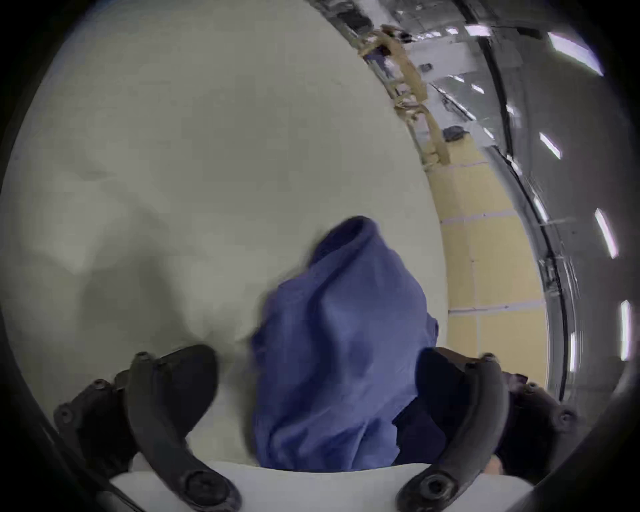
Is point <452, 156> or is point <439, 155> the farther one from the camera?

That's point <452, 156>.

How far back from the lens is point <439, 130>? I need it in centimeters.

Estimated at 98.8 centimetres.

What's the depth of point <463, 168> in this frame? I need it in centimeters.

That's 190.4 centimetres.

